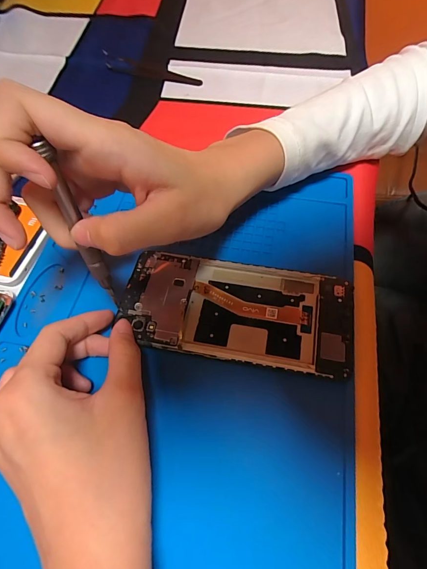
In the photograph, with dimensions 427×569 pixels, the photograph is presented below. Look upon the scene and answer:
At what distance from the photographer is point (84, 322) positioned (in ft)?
0.613

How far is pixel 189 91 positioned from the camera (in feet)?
1.156

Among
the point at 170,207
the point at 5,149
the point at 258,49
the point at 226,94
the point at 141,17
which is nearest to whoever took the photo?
the point at 5,149

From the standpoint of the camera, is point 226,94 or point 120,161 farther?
point 226,94

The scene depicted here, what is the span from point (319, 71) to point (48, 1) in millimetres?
411

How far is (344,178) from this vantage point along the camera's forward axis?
273mm

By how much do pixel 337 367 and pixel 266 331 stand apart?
4.7 cm

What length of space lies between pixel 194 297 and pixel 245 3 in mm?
452

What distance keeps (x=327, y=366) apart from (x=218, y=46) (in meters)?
0.404

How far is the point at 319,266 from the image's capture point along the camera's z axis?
0.737ft

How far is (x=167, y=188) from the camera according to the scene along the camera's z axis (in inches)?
6.12

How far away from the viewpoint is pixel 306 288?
216 mm

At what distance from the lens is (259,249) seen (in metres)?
0.239

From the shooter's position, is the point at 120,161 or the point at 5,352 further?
the point at 5,352

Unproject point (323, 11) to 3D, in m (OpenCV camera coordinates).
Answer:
(0.147, -0.363, 0.436)

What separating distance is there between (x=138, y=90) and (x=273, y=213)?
236mm

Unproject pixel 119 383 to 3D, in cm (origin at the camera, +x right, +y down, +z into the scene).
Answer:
(-4.6, 4.9, 15.7)

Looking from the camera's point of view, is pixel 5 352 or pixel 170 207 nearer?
pixel 170 207

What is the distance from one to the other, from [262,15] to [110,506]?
21.28 inches

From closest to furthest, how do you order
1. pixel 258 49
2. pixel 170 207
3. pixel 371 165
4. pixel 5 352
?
pixel 170 207 < pixel 5 352 < pixel 371 165 < pixel 258 49

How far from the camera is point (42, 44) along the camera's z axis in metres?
0.414

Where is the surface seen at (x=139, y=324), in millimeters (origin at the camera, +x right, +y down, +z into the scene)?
(-48, 26, 205)

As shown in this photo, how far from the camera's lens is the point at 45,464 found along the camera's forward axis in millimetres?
127
